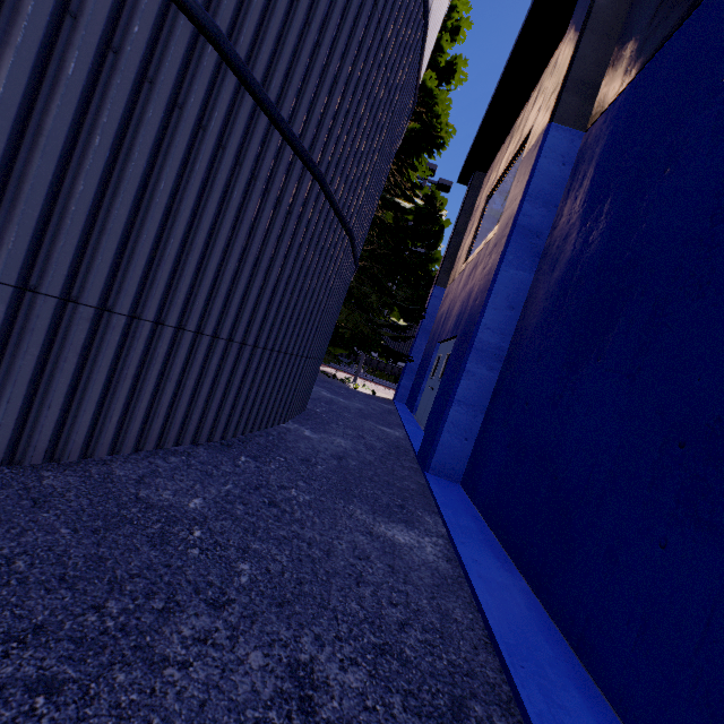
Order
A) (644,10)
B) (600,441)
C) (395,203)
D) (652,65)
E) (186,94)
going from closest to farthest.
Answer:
(186,94), (600,441), (652,65), (644,10), (395,203)

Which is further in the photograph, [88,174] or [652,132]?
[652,132]

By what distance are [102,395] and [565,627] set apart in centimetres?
319

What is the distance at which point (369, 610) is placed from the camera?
187cm

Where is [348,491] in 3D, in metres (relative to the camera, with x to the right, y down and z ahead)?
(-0.12, 1.21, 3.39)

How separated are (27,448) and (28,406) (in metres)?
0.26

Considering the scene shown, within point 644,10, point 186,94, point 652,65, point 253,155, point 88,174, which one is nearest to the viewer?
point 88,174

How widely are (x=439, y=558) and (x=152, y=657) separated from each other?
2.01m

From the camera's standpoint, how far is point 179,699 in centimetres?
115

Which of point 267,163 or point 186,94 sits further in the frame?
point 267,163

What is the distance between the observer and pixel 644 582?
69.6 inches

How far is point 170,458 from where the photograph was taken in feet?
9.12

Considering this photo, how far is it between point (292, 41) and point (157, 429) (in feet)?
10.4

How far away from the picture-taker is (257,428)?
423 centimetres

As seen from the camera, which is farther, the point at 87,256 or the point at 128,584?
the point at 87,256

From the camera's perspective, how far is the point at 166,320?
2.57 m

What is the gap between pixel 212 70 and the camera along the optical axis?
229cm

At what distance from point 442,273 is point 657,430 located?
13.6 metres

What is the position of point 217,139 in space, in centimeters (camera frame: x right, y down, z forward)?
(-99, -152, 247)

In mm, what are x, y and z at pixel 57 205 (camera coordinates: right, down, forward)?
(-1561, -802, 1854)

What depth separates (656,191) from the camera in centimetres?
279

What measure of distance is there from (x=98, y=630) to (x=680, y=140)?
4.45 meters

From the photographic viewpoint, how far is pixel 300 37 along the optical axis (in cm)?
284
